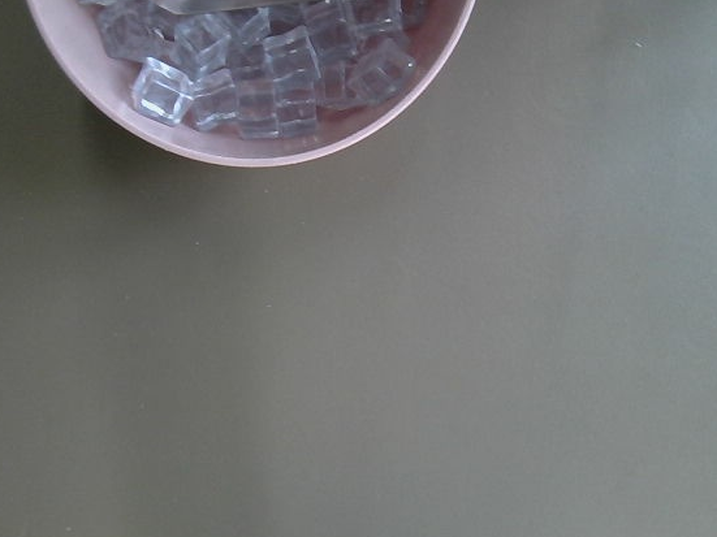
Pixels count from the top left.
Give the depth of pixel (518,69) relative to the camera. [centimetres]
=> 35.7 cm.
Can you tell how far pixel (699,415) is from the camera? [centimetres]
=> 39.4 cm.
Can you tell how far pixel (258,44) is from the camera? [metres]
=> 0.292 m.
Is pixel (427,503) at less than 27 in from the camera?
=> Yes.
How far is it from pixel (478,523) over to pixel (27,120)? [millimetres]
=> 375 mm.
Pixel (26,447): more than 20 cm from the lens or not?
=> Yes.
